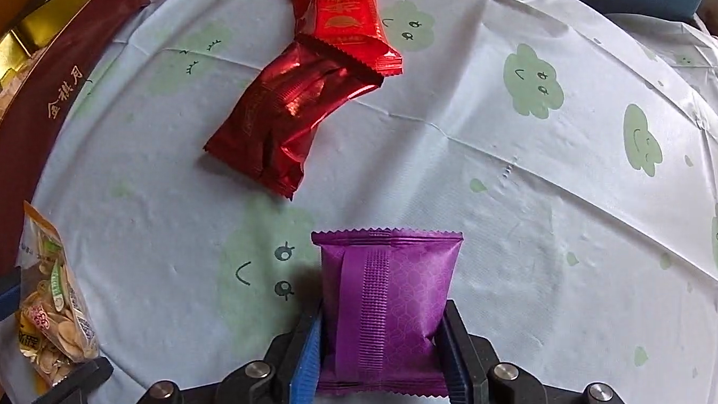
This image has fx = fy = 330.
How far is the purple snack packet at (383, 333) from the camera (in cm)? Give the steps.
Physical size ~ 5.4 cm
Opposite edges: (382, 391), (387, 227)
Apparent size = sqrt((387 - 382)**2 + (391 - 227)**2) = 164 px
Distance = focal length * physical size / apparent size = 330 * 5.4 / 164 = 10.9 cm
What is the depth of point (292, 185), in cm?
13.1
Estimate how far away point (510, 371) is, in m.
0.076
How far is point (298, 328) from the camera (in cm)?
9.6
